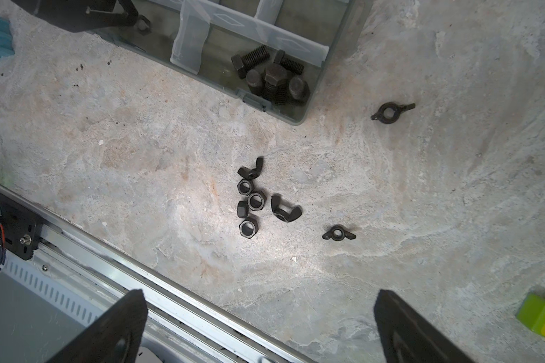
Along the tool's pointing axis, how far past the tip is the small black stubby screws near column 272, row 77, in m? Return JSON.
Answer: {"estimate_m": 0.182}
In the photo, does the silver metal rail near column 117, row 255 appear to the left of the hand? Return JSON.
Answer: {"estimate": true}
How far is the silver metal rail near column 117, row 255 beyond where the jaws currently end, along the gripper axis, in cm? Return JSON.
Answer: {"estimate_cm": 18.9}
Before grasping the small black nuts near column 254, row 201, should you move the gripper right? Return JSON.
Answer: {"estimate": false}
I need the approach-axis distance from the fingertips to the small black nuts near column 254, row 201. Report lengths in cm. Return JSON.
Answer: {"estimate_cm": 17.9}
